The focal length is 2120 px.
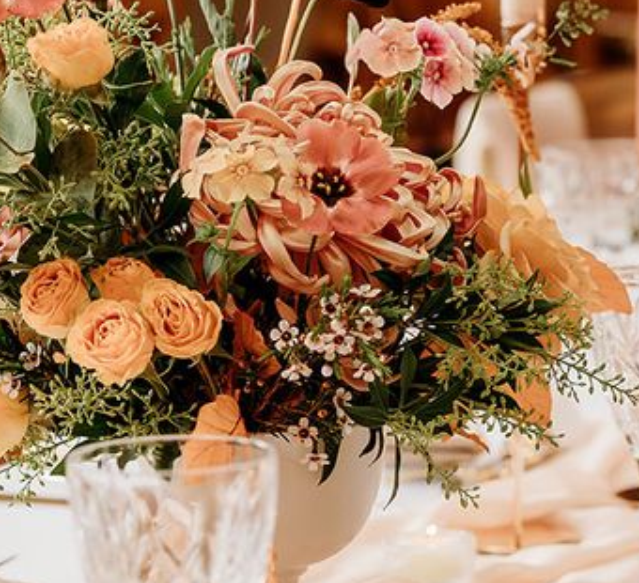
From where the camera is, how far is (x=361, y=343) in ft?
3.57

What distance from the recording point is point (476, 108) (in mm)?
1195

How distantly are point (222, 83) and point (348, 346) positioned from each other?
0.49ft

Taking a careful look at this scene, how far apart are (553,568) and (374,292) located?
447mm

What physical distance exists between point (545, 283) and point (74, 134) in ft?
0.89

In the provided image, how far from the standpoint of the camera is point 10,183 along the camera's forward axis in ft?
3.61

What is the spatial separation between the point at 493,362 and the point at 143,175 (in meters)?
0.21

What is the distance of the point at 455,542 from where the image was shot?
1.45 meters

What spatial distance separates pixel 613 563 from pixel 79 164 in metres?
0.60

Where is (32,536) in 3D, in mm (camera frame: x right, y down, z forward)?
(-216, 185, 1629)

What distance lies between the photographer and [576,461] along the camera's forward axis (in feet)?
5.88

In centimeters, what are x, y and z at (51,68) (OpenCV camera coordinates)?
(-13, -11, 106)

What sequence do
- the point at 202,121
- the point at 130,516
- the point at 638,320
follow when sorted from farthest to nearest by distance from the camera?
the point at 638,320 > the point at 202,121 > the point at 130,516

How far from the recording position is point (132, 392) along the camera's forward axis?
3.66 ft

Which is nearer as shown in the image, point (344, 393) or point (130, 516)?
point (130, 516)

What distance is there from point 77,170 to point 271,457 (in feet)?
0.93

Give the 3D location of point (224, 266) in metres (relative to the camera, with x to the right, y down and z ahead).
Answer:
(-0.05, -0.01, 1.09)

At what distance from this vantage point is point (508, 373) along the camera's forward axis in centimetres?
115

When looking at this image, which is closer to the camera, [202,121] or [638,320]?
[202,121]

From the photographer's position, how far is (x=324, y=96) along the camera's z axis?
3.71 ft

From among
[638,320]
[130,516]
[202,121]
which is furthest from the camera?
[638,320]

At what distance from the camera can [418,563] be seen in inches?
56.7

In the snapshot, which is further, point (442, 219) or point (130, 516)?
point (442, 219)
